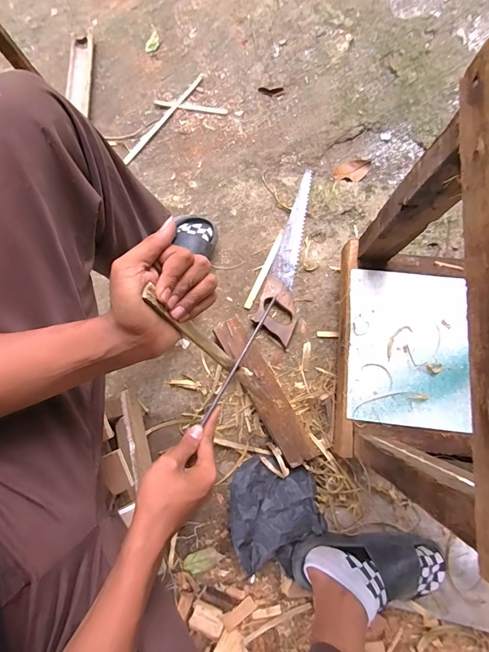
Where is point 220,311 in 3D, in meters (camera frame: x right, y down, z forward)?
(-0.056, -0.035, 0.812)

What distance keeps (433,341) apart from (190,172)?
67.7 cm

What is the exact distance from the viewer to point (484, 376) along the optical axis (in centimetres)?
26.3

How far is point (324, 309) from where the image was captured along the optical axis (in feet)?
2.62

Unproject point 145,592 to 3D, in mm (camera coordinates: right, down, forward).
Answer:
(-93, 250, 334)

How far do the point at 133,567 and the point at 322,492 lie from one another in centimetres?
46.5

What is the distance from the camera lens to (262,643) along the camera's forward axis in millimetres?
687

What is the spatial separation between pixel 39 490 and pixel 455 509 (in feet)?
1.29

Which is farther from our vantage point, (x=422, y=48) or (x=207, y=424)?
(x=422, y=48)

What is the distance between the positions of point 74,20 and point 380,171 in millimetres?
977

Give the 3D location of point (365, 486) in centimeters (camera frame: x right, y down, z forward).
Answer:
(23.8, 31.4, 70.6)

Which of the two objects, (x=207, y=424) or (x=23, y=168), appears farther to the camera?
(x=207, y=424)

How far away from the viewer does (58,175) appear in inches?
13.21

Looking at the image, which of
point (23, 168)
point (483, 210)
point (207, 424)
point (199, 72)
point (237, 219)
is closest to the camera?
point (483, 210)

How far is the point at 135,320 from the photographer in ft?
0.94

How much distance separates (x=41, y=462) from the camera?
362 millimetres

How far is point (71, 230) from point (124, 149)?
0.67m

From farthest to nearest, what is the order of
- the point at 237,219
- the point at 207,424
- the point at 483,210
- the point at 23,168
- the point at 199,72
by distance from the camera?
the point at 199,72, the point at 237,219, the point at 207,424, the point at 23,168, the point at 483,210

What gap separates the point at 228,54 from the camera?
95.2 centimetres

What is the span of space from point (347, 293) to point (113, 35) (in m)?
1.00

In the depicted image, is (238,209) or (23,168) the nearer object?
(23,168)

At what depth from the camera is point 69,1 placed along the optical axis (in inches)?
39.66

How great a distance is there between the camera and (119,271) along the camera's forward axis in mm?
280
